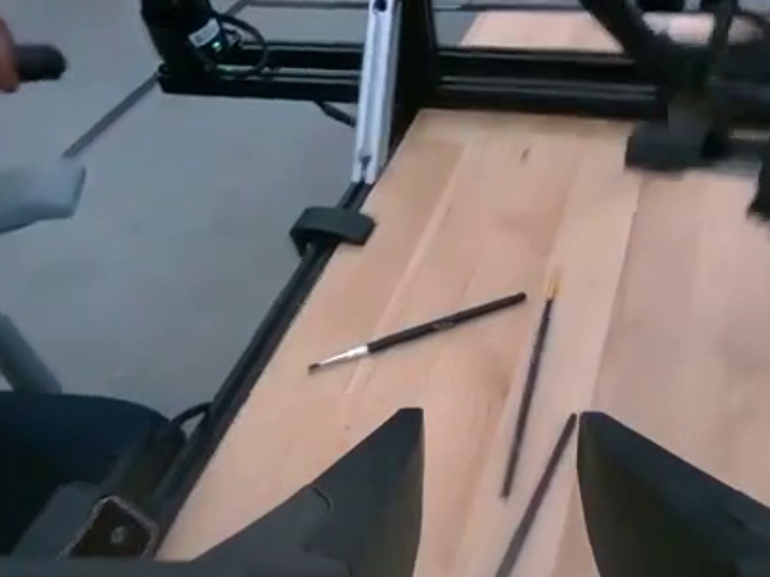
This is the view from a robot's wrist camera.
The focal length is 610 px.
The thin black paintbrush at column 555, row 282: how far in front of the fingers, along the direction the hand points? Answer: Looks like 0.284 m.
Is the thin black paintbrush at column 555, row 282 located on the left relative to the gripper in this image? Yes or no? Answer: No
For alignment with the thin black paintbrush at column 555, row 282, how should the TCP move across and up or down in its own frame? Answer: Move 0.055 m right and 0.045 m down.
